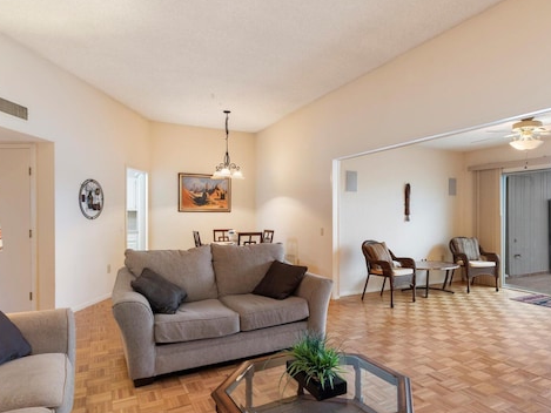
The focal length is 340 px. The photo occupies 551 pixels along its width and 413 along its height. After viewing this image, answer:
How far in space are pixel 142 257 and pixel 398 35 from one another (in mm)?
3364

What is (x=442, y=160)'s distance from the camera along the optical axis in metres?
6.57

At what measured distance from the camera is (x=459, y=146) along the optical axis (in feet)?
20.2

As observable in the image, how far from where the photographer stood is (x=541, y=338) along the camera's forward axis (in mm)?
3392

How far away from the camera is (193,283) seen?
11.0 feet

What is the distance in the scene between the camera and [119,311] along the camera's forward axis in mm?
2554

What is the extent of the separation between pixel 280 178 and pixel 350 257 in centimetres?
216

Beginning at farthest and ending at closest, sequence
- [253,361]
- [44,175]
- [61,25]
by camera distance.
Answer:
[44,175]
[61,25]
[253,361]

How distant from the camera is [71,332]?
7.19 feet

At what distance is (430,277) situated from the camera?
625 centimetres

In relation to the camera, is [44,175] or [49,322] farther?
[44,175]

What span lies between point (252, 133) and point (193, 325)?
18.6ft

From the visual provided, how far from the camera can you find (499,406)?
2157 millimetres

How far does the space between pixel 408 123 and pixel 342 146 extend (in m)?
1.26

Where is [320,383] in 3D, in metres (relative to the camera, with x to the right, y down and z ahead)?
(0.24, 0.92, 1.74)

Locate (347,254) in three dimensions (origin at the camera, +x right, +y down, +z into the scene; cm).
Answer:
(118, 78, 550)

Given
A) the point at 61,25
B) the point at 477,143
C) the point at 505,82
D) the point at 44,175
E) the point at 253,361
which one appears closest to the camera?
the point at 253,361

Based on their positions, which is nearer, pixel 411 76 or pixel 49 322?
pixel 49 322

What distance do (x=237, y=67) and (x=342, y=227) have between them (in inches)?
110

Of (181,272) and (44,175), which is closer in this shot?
(181,272)

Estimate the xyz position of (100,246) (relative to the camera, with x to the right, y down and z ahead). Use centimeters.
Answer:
(-258, 62, 533)

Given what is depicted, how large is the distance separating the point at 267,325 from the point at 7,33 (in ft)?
12.8

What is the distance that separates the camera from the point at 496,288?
575 cm
